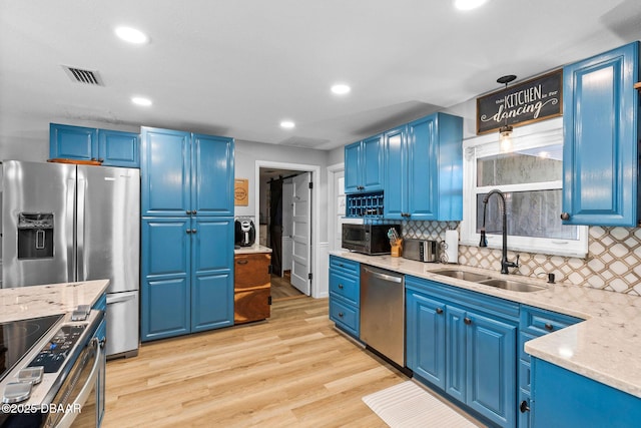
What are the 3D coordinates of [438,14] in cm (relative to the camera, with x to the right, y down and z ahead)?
(62, -105, 160)

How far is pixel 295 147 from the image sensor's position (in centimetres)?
472

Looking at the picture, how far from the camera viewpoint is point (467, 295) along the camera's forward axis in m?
2.07

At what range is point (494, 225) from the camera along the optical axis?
262cm

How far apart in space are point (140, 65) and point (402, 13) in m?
1.78

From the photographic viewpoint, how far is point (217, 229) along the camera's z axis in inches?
139

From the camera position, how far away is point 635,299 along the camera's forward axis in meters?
1.74

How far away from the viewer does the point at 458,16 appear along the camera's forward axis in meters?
1.62

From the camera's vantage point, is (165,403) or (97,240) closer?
(165,403)

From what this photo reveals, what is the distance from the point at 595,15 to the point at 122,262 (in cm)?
389

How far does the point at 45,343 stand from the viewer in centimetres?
114

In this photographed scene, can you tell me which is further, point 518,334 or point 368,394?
point 368,394

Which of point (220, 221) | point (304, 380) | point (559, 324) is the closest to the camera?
point (559, 324)

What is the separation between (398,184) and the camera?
313 cm

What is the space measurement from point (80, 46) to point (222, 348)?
2760 millimetres

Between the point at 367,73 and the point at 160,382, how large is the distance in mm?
2953

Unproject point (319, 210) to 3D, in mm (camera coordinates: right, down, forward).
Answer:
(-8, -48, 4891)

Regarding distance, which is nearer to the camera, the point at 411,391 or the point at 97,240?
the point at 411,391

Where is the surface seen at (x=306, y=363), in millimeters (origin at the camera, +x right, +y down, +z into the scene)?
(-125, 1380, 2828)

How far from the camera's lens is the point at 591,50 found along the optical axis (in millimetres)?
1942

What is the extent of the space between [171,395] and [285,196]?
4.11 metres

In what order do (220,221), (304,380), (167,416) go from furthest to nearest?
(220,221) → (304,380) → (167,416)

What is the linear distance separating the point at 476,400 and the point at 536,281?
93cm
